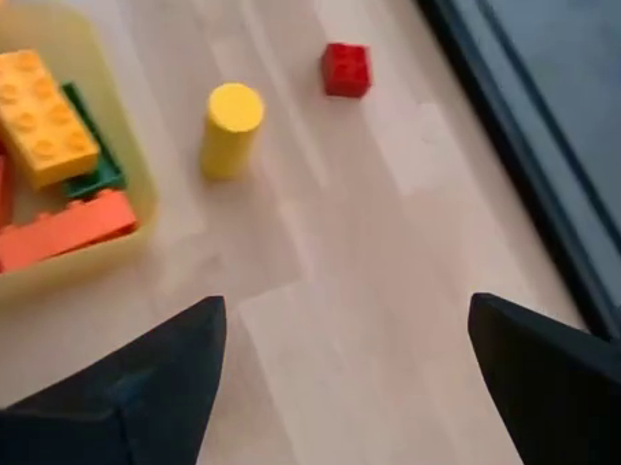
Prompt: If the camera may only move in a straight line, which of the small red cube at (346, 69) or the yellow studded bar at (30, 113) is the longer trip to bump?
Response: the small red cube

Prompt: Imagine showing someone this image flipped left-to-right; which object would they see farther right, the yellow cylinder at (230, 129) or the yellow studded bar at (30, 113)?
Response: the yellow studded bar

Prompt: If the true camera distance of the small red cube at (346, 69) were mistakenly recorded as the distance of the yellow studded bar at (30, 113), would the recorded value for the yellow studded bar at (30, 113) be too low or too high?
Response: too high

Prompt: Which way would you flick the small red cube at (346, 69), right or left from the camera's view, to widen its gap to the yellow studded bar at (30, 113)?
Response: right

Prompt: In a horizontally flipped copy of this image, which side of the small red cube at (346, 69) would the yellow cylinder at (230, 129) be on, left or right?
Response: right

